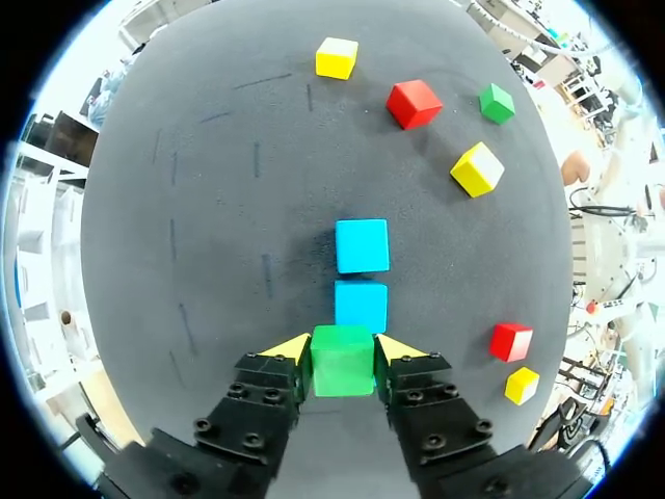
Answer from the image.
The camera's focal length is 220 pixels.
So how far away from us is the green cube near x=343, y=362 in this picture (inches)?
Close to 3.8 in.
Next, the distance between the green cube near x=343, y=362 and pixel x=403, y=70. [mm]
Roughly 259 mm in a straight line.
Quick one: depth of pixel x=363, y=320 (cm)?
12.5 cm or so.
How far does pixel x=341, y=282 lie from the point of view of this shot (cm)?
Close to 13.8 cm.
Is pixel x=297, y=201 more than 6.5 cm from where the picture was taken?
yes
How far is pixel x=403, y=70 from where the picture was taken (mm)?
It's roughly 160 mm from the lens.
